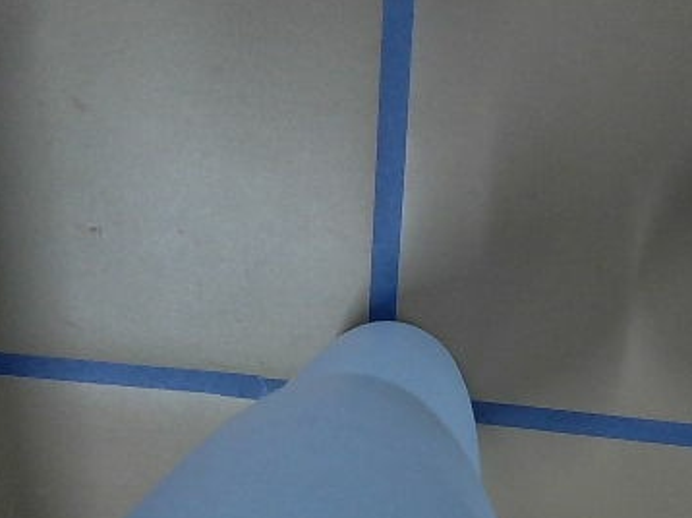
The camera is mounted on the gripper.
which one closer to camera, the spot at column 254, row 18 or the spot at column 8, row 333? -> spot at column 254, row 18
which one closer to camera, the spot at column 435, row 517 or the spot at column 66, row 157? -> spot at column 435, row 517
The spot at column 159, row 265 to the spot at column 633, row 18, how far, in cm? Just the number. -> 18.2
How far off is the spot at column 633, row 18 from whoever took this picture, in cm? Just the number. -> 27.7
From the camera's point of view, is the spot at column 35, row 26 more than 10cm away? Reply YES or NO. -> YES
